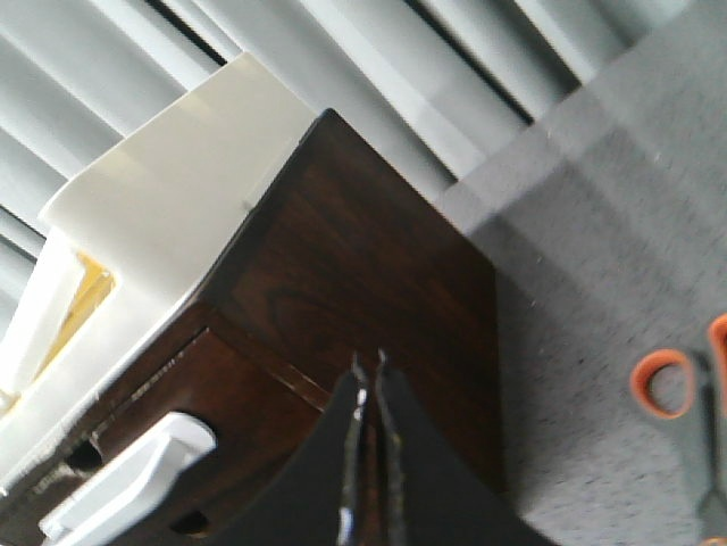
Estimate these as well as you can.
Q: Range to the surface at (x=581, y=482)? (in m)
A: I'd estimate 0.323 metres.
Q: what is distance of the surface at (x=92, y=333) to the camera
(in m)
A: Around 0.253 metres.
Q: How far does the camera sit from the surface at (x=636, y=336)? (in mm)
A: 368 millimetres, roughly.
